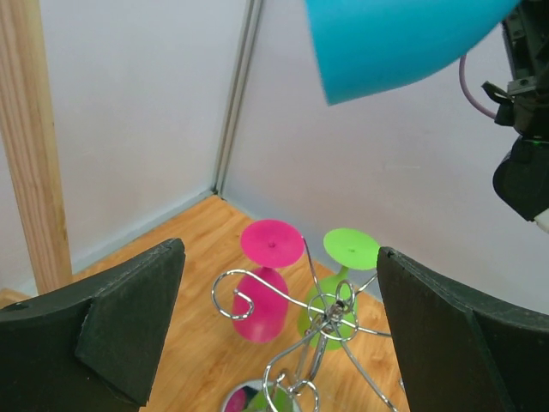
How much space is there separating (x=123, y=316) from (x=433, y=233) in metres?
0.758

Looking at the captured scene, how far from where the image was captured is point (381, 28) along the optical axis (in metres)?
0.153

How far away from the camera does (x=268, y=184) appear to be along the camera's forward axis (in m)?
0.934

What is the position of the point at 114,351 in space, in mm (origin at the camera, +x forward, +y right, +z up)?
(90, -45, -39)

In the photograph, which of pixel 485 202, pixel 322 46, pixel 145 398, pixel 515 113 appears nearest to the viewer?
pixel 145 398

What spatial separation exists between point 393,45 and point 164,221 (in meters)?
0.777

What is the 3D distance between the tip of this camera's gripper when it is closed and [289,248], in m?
0.246

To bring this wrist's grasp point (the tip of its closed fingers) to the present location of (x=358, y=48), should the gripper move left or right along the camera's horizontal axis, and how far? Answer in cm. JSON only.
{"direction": "right", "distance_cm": 3.8}

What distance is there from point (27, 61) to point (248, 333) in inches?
15.25

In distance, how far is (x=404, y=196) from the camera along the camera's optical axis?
74.7 centimetres

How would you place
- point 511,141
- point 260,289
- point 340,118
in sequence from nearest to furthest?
point 260,289
point 511,141
point 340,118

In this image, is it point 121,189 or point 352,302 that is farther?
point 121,189

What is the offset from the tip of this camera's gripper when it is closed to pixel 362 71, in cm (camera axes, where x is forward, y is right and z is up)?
(1.8, 4.2, 8.7)

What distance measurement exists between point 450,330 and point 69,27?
0.576m

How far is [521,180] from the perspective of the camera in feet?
1.127

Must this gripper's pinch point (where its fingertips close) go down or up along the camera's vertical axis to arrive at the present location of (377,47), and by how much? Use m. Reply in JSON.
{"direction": "up", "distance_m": 0.095}

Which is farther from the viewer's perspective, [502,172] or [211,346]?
[211,346]

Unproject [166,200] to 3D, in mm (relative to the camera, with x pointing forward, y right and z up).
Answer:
(863, -291, 22)

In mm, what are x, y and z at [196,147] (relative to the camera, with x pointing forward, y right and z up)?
(852, -213, 157)

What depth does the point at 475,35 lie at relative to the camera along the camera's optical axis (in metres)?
0.161

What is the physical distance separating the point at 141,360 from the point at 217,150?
874mm

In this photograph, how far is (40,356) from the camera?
0.205ft

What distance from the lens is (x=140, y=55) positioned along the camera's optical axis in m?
0.575

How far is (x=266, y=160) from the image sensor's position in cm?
90.5

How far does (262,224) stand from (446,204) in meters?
0.476

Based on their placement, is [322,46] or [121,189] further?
[121,189]

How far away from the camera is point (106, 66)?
533 mm
